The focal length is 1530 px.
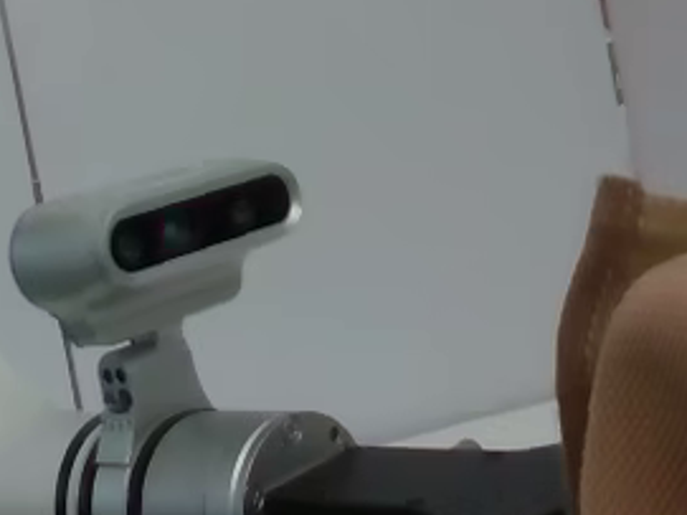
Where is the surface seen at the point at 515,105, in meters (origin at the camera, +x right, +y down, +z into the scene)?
(0.119, -0.106, 1.080)

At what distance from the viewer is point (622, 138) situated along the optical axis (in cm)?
111.3

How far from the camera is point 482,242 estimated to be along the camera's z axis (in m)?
1.080

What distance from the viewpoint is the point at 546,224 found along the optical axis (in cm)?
109.8

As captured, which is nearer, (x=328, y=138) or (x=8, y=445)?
(x=8, y=445)

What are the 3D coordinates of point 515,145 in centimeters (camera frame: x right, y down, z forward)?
(11.9, -7.8, 108.4)

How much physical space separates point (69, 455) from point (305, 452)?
10.2cm

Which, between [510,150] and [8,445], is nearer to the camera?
[8,445]

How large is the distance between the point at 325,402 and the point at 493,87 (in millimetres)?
245

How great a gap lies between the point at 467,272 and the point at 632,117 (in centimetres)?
16.4

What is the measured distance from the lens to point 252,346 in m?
1.021

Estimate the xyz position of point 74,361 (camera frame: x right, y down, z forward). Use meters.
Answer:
(-0.171, 0.067, 0.977)

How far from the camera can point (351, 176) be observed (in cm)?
103.7

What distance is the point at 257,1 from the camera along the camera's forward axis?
999 mm

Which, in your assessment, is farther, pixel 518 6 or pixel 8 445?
pixel 518 6

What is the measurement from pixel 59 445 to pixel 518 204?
22.75 inches

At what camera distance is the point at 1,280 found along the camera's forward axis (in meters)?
0.955

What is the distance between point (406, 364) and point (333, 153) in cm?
15.4

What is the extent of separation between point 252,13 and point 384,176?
5.68 inches

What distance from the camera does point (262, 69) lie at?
3.298 ft

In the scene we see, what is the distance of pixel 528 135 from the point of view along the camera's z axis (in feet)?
3.564
